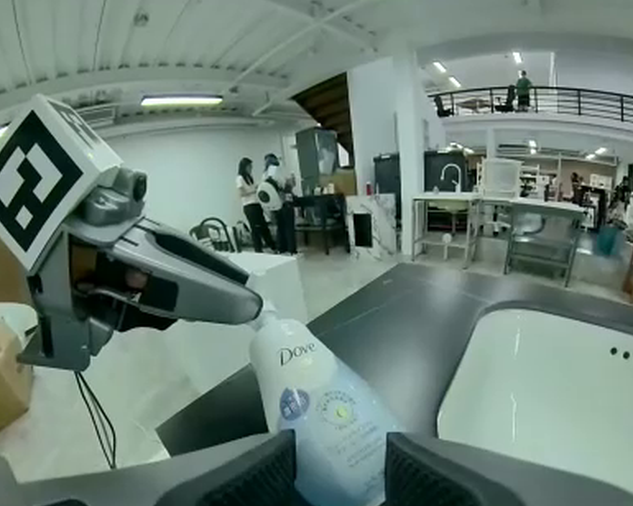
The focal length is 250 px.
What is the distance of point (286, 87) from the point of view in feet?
13.587

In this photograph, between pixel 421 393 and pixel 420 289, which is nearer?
pixel 421 393

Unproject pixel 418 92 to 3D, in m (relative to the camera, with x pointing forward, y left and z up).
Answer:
(2.937, -1.244, 2.127)

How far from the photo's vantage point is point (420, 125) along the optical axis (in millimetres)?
3034

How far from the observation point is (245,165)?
396.1cm

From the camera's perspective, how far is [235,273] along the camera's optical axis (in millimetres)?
219

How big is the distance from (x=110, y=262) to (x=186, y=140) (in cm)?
544.1

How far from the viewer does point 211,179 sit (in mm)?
4889

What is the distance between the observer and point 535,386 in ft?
0.579

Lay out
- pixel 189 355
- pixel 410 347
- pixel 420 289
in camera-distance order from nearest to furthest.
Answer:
pixel 410 347, pixel 420 289, pixel 189 355

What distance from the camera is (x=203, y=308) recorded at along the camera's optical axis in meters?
0.152

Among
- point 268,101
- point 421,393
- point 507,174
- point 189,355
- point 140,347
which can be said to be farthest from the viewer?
point 268,101

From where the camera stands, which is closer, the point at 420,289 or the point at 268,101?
the point at 420,289

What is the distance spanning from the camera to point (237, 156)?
16.911ft

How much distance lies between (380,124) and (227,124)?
290.6 cm

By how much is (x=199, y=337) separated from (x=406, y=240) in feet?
9.226

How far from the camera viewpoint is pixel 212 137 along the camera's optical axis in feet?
15.781

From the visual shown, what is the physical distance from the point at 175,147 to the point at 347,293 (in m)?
4.313

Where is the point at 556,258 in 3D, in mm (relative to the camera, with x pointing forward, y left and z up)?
(2051, -2582, 84)

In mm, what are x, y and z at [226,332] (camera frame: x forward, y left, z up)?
(1254, 492, -410)

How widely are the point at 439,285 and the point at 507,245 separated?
9.780 ft

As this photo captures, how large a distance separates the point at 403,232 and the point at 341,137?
2.562 meters

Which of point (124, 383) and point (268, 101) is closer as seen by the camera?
point (124, 383)
